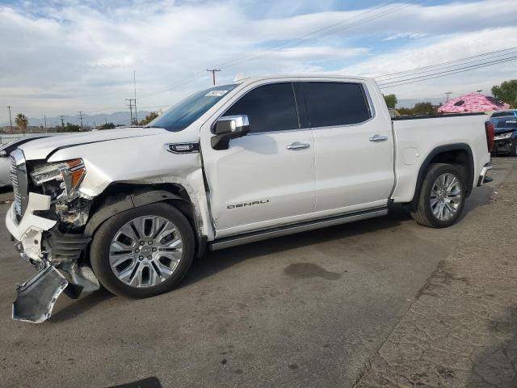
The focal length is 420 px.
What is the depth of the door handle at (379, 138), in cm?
489.1
